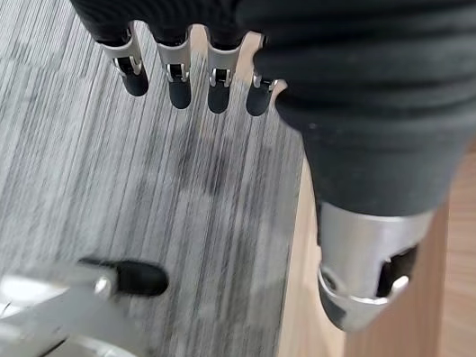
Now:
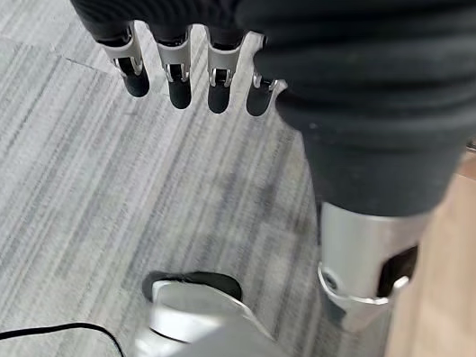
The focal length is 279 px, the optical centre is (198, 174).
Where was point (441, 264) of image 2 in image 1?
hidden
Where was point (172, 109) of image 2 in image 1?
[75, 91]
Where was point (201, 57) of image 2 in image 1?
hidden
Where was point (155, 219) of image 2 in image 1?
[76, 206]
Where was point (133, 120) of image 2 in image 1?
[34, 107]
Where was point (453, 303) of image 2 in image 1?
hidden
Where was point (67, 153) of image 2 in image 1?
out of view
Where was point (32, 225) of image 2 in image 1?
out of view
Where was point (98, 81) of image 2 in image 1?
out of view
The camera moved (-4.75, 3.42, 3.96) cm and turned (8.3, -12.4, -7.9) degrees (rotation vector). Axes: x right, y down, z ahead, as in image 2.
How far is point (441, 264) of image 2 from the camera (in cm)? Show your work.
Match in image 1: hidden, so can't triangulate
Depth ≈ 47.9 cm
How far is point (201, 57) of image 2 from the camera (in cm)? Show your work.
Match in image 1: hidden, so can't triangulate
Depth ≈ 66.5 cm
